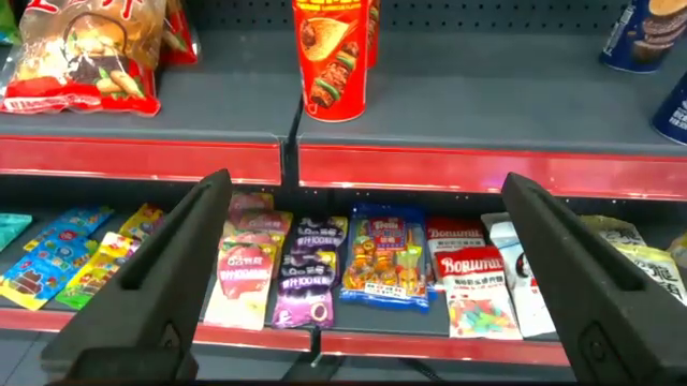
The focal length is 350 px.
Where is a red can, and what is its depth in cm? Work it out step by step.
Pixel: (333, 59)
Opposite edges: (298, 61), (366, 61)
Size in the image = 366 - 298 = 68 px
True size: about 6.2 cm
Depth = focal length * true size / size in the image = 350 * 6.2 / 68 = 31.9 cm
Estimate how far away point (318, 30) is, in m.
0.30
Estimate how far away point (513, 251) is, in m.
0.68
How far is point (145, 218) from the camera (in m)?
0.79
